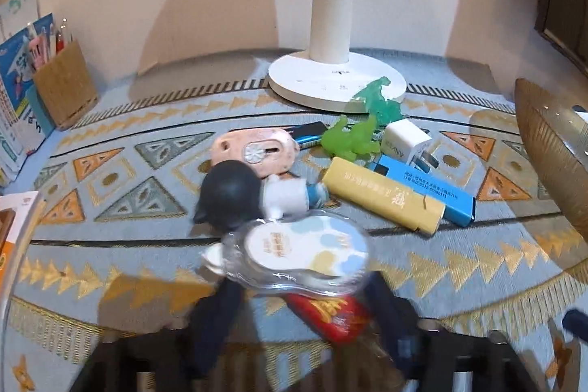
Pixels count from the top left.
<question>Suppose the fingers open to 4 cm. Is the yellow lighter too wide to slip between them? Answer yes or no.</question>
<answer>No</answer>
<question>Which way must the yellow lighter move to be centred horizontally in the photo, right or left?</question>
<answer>left</answer>
